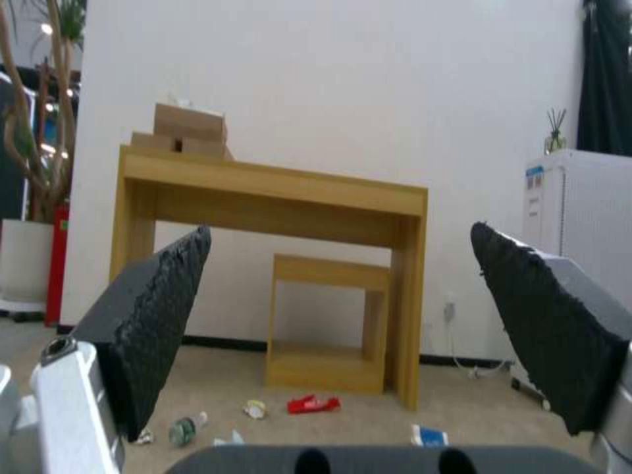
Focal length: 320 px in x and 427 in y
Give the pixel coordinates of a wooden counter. [276, 191]
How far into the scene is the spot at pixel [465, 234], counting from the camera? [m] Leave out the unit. 2.16
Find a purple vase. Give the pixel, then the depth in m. not in this picture
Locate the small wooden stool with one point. [330, 316]
